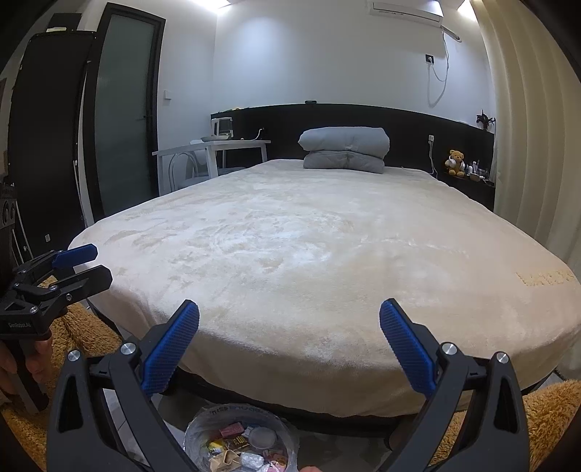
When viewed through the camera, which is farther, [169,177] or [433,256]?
[169,177]

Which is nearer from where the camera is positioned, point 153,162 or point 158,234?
point 158,234

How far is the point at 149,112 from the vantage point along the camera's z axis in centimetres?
129.6

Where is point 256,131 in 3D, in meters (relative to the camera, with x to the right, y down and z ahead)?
(-0.316, -1.104, 2.043)

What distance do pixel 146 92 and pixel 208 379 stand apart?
193.6 centimetres

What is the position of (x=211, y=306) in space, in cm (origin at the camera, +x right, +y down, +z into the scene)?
(-10.7, 9.1, 29.0)

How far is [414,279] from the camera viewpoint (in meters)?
0.300

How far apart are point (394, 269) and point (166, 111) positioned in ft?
6.650

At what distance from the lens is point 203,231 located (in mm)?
464

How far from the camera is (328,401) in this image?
24.8 cm

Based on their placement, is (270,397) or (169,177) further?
(169,177)

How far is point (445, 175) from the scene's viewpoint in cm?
158.7

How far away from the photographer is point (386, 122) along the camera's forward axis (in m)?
1.680

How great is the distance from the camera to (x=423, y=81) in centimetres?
141.3

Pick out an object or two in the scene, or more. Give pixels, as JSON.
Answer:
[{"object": "clear plastic bin bag", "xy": [239, 440]}]

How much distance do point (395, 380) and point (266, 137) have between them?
2212 mm

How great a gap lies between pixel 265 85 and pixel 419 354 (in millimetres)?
2441

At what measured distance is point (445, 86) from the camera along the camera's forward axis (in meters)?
1.353
